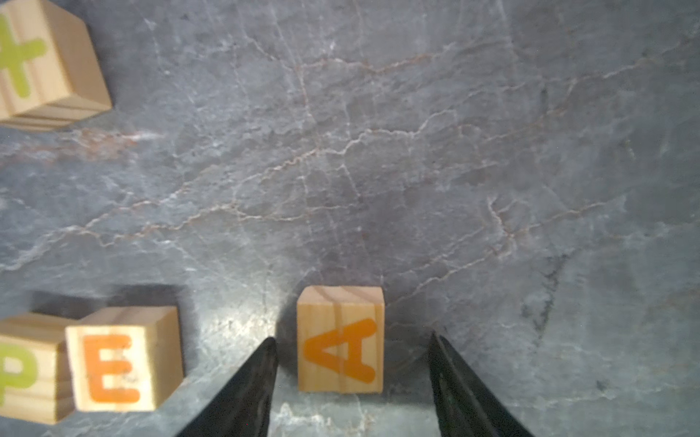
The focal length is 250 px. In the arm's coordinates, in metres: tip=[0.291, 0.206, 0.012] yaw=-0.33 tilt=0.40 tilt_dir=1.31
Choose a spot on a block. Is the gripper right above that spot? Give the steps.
Block: pixel (340, 339)
Where the gripper would land: (352, 353)
Gap right in the picture ≈ -0.004 m
Gap up in the picture ≈ 0.014 m
Picture right, in the arm's axes = (cos(yaw), sin(yaw)) = (cos(-0.33), sin(-0.33)) = (0.946, -0.324)
Picture up, in the arm's axes = (-sin(yaw), cos(yaw)) = (0.324, 0.946)
Move = gap right × picture right + gap up × picture up = -0.004 × (0.946, -0.324) + 0.014 × (0.324, 0.946) = (0.001, 0.015) m
Goal = tip + move = (0.291, 0.206) + (0.001, 0.015) = (0.292, 0.221) m
Distance to move = √(0.001² + 0.015²) = 0.015 m
Lined up (within 0.02 m)? 0.015 < 0.02, so yes
